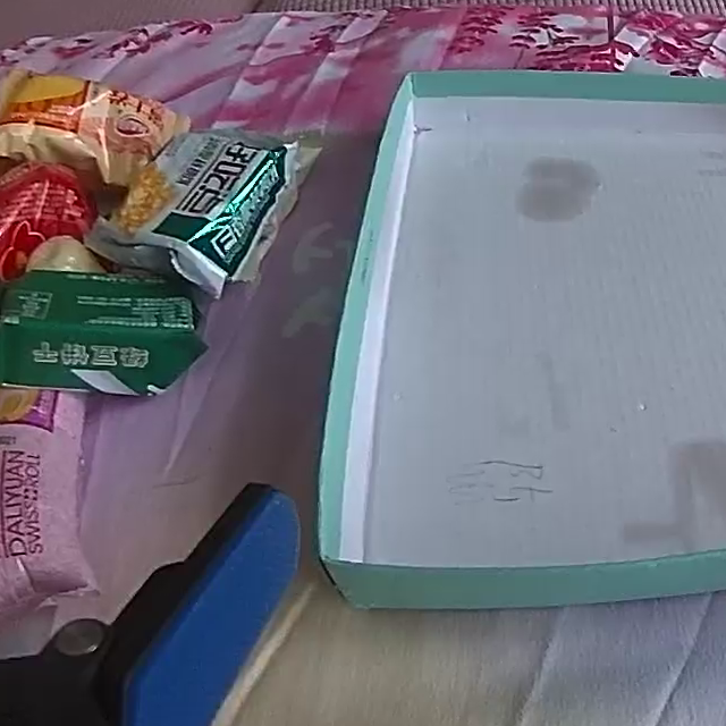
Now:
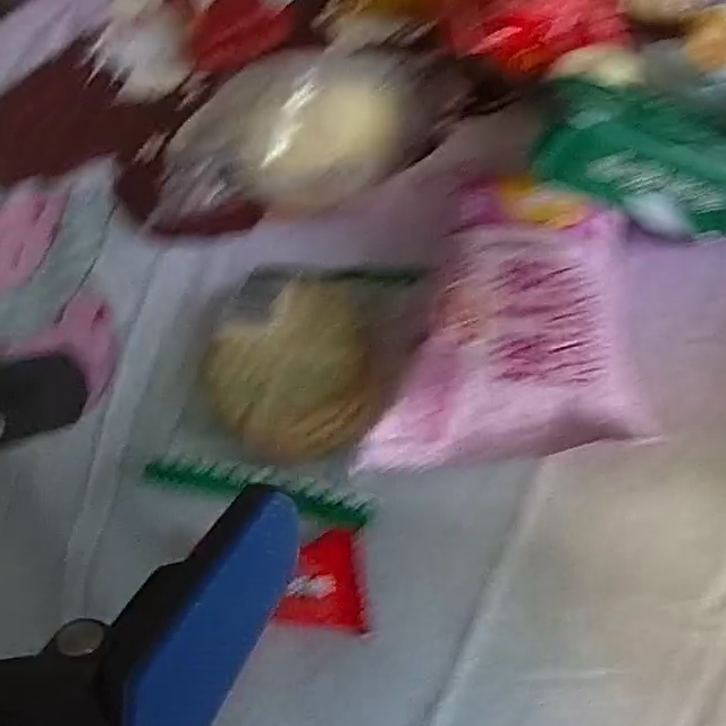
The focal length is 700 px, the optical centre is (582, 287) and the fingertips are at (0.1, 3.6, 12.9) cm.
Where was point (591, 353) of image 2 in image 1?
[34, 524]
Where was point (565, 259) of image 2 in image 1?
[16, 446]
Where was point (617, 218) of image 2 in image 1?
[78, 393]
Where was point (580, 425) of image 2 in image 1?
[44, 585]
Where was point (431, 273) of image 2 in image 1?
out of view
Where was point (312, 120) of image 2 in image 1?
out of view
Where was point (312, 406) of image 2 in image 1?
out of view
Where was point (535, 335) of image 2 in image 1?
out of view
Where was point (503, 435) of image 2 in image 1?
[1, 604]
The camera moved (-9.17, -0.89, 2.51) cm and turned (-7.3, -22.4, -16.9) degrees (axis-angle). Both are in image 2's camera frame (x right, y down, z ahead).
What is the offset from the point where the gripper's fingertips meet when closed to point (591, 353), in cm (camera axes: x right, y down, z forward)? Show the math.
In image 1: (34, 524)
Lens distortion: too large to triangulate
Estimated depth ≈ 15.8 cm
Right of the camera = (x − centre x) × depth / focal length = (591 − 582) × 15.8 / 700 = 0.2 cm
Down from the camera = (y − centre y) × depth / focal length = (353 − 287) × 15.8 / 700 = 1.5 cm
From the fingertips = (right, down, depth) − fingertips = (0.2, 1.5, 15.8) − (0.1, 3.6, 12.9) = (0.1, -2.1, 2.9) cm
Between the fingers? no
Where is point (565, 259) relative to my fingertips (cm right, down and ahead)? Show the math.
In image 1: (16, 446)
Lens distortion: too large to triangulate
Estimated depth ≈ 17.4 cm
Right of the camera = (x − centre x) × depth / focal length = (565 − 582) × 17.4 / 700 = -0.4 cm
Down from the camera = (y − centre y) × depth / focal length = (259 − 287) × 17.4 / 700 = -0.7 cm
From the fingertips = (right, down, depth) − fingertips = (-0.4, -0.7, 17.4) − (0.1, 3.6, 12.9) = (-0.5, -4.3, 4.5) cm
Between the fingers? no
